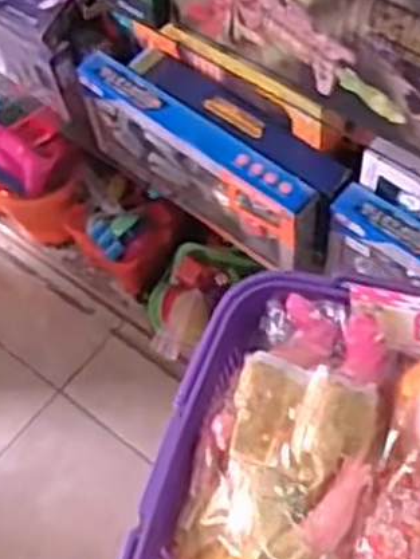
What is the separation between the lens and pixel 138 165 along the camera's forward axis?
1184 mm

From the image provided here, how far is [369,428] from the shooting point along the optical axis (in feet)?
2.249

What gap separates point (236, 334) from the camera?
76.4 cm

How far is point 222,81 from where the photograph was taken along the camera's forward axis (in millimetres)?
1064

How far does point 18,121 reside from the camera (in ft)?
4.703

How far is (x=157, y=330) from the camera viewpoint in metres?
1.426

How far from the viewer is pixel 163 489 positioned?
693 millimetres

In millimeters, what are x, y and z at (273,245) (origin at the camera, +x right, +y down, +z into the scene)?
(79, -43, 1088)

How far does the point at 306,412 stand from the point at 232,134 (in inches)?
16.92

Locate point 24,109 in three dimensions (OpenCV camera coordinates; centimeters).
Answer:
(-29.6, -27.4, 140.5)

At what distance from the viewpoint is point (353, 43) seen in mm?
765

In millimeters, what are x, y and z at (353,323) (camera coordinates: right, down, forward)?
(121, 36, 734)

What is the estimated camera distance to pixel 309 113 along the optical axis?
97.1cm
